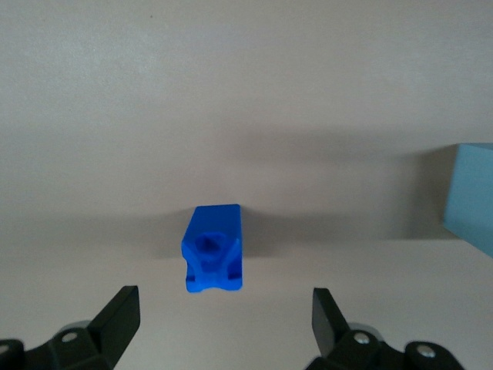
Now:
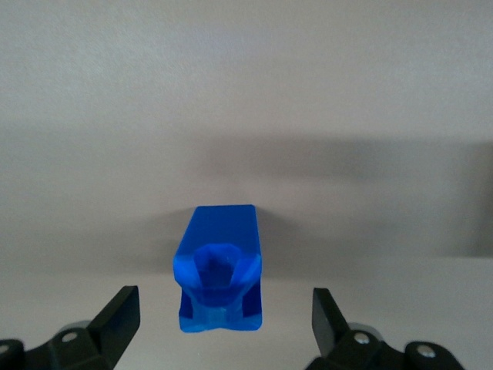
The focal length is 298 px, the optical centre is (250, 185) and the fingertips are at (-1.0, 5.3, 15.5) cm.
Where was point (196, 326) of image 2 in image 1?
[197, 287]
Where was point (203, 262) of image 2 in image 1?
[201, 244]
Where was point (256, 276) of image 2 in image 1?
[237, 253]
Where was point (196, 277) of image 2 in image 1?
[197, 254]
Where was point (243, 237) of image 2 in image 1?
[230, 227]
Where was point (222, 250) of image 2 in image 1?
[213, 237]
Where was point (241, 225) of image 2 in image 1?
[229, 219]
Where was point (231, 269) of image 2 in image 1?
[220, 249]
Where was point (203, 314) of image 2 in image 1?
[202, 278]
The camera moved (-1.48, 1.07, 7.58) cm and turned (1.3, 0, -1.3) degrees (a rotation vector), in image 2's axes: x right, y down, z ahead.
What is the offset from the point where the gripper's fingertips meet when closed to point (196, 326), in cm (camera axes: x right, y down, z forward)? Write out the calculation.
Same point in image 1: (197, 287)
Lens distortion: small
With the camera's turn undone = (197, 287) rotated by (-1.3, 0, 1.3) degrees = (194, 293)
Disparity in y = 293 - 326 = -33 px
Pixels from centre = 293 - 185 = 108 px
Depth = (focal length * move down - pixels from centre * move ahead) / disparity = (298 * 1.07 - 108 * 7.58) / (-33) = (318.86 - 818.64) / (-33) = -499.78 / (-33) = 15.1 cm
Right of the camera = (x - centre x) * depth / focal length = (196 - 250) * 15.1 / 298 = -2.7 cm
Down from the camera = (y - centre y) * depth / focal length = (326 - 185) * 15.1 / 298 = 7.1 cm
Offset = (right, down, depth) - fingertips = (-2.7, 7.1, 15.1) - (-1.0, 5.3, 15.5) = (-1.7, 1.8, -0.4) cm
Between the fingers? no
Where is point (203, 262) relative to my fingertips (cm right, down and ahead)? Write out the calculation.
Same point in image 1: (201, 244)
Lens distortion: small
With the camera's turn undone = (201, 244) rotated by (-1.3, 0, 1.3) degrees = (199, 250)
Disparity in y = 250 - 262 = -12 px
Pixels from centre = 250 - 185 = 65 px
Depth = (focal length * move down - pixels from centre * move ahead) / disparity = (298 * 1.07 - 65 * 7.58) / (-12) = (318.86 - 492.7) / (-12) = -173.84 / (-12) = 14.5 cm
Right of the camera = (x - centre x) * depth / focal length = (203 - 250) * 14.5 / 298 = -2.3 cm
Down from the camera = (y - centre y) * depth / focal length = (262 - 185) * 14.5 / 298 = 3.7 cm
Offset = (right, down, depth) - fingertips = (-2.3, 3.7, 14.5) - (-1.0, 5.3, 15.5) = (-1.3, -1.6, -1.0) cm
Between the fingers? maybe
